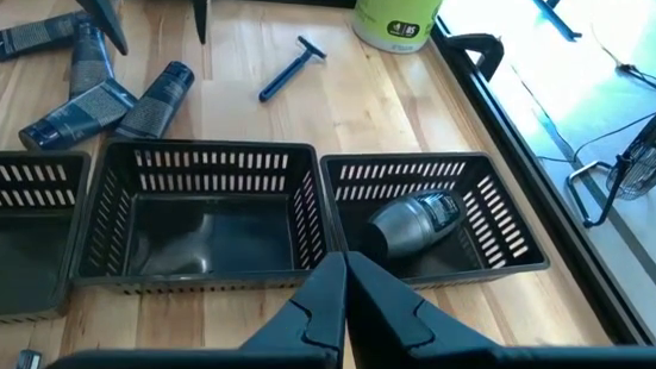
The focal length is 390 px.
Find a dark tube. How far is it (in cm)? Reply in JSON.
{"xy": [147, 120], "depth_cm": 33.8}
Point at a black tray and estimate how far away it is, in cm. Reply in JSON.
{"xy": [4, 196], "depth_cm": 26.9}
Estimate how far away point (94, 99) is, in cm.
33.9
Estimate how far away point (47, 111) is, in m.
0.342
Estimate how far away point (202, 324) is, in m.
0.261
